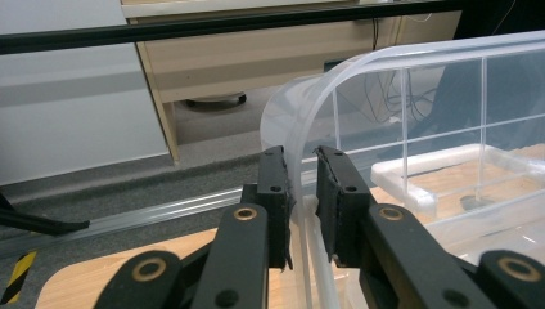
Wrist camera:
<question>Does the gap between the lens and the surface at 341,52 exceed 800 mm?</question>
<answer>yes</answer>
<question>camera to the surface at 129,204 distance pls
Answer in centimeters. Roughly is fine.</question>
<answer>120 cm</answer>
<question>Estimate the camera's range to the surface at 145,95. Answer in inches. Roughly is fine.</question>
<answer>46 in</answer>
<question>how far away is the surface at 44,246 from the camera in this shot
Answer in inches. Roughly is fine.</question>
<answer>41 in</answer>
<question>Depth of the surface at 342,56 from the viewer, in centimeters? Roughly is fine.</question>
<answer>135 cm</answer>
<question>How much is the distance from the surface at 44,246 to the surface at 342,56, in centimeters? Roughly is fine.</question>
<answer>148 cm</answer>
